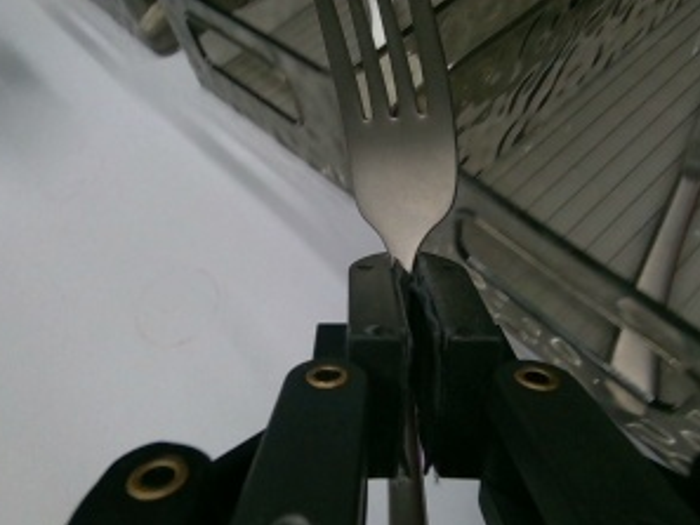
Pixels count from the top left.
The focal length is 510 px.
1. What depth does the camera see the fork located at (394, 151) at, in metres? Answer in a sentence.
In this image, the depth of the fork located at (394, 151) is roughly 0.115 metres.
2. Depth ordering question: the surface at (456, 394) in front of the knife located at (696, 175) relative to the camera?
yes
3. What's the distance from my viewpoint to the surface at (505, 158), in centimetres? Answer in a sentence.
Seen from the camera, the surface at (505, 158) lies at a depth of 24.5 centimetres.
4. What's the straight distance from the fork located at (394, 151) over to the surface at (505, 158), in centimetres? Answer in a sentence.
The fork located at (394, 151) and the surface at (505, 158) are 14.7 centimetres apart.
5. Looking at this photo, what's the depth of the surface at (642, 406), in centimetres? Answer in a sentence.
The surface at (642, 406) appears at a camera distance of 15.6 centimetres.
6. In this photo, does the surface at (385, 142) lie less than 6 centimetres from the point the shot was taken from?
no
